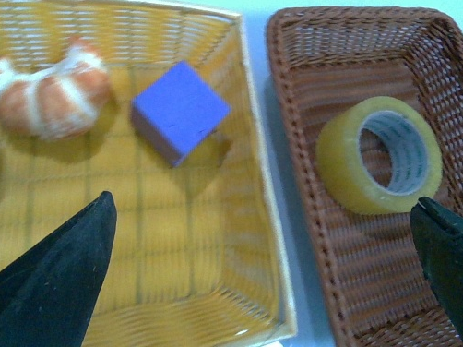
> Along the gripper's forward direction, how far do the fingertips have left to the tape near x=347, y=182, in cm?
18.2 cm
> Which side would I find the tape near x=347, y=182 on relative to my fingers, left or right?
Right
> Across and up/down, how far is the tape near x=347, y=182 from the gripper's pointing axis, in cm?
9.9 cm to the right, 13.4 cm down
